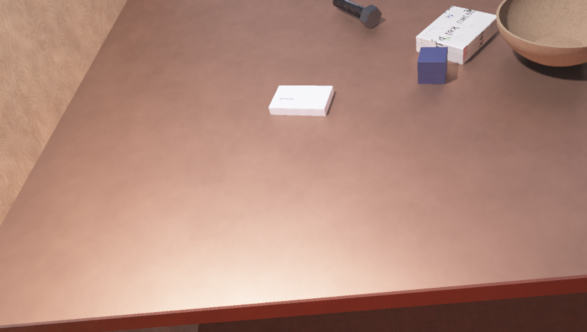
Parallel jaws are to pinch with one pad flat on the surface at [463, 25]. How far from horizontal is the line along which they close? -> 90°
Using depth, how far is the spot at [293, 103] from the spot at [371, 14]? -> 226 mm
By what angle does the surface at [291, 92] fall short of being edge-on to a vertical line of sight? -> 90°
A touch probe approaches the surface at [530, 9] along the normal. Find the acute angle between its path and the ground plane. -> 37°
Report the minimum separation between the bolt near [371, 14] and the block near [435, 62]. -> 143 mm
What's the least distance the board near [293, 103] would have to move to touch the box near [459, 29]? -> 146 mm
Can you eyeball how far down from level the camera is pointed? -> 44°
